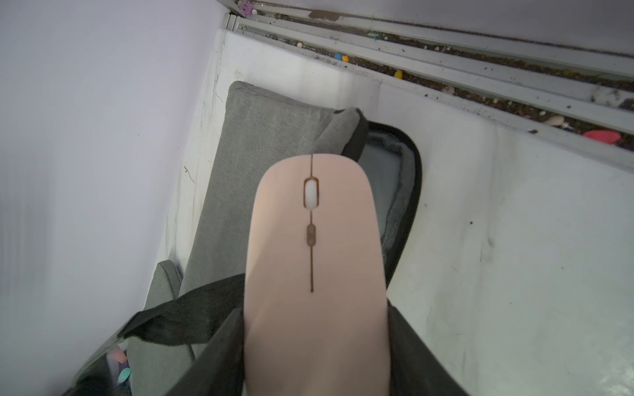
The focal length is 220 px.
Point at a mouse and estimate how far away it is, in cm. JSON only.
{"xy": [327, 183], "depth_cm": 9.5}
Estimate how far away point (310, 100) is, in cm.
27.5
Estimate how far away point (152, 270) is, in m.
0.650
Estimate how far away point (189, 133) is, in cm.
52.5
